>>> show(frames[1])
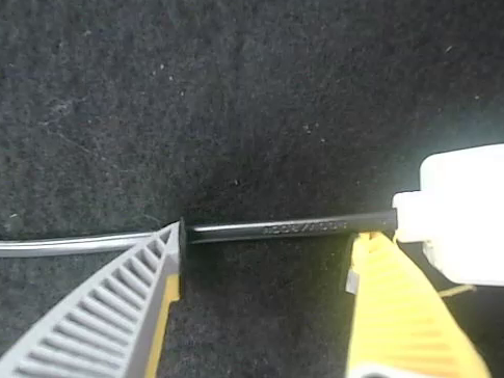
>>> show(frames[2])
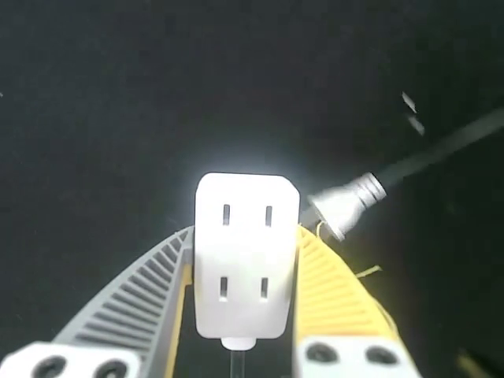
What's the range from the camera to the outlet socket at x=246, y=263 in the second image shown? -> Approx. 11.7 cm
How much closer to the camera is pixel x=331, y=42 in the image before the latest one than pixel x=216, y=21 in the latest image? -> 6.0 cm
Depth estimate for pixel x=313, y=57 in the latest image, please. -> Approx. 17.7 cm
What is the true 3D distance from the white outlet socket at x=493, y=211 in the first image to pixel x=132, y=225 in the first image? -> Approx. 8.4 cm
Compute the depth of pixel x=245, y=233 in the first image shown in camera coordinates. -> Approx. 12.1 cm
